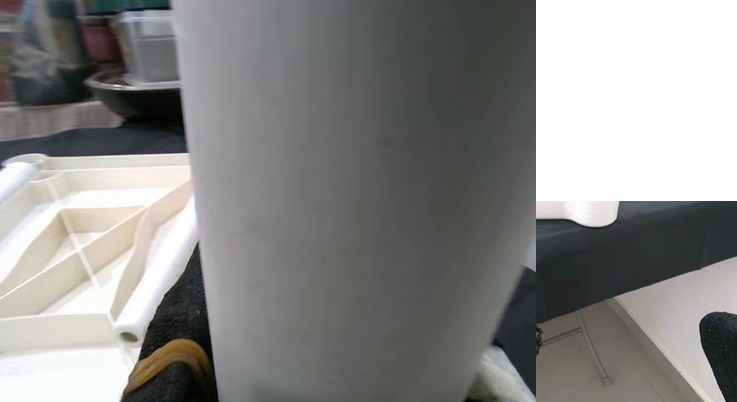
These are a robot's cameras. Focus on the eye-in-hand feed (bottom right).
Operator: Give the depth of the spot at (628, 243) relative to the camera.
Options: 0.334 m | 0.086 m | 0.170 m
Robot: 0.334 m
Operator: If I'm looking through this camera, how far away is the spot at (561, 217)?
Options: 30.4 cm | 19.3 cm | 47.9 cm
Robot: 30.4 cm
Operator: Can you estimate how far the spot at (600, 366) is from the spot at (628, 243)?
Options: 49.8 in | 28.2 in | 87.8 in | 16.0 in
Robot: 28.2 in
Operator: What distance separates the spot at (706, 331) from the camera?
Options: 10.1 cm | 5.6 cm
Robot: 10.1 cm
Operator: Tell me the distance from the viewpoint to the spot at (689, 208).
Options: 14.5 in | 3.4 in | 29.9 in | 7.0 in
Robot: 14.5 in
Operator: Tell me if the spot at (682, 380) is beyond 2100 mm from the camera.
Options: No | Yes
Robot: No
